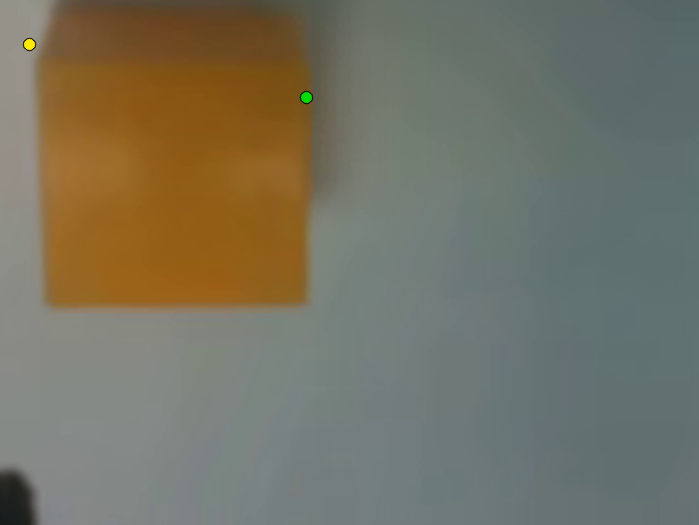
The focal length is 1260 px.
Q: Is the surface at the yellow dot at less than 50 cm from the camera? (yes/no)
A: yes
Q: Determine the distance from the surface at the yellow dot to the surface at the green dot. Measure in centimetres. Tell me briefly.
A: Around 6.5 cm, point to point.
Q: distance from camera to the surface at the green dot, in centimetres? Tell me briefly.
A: 22.3 cm from the camera.
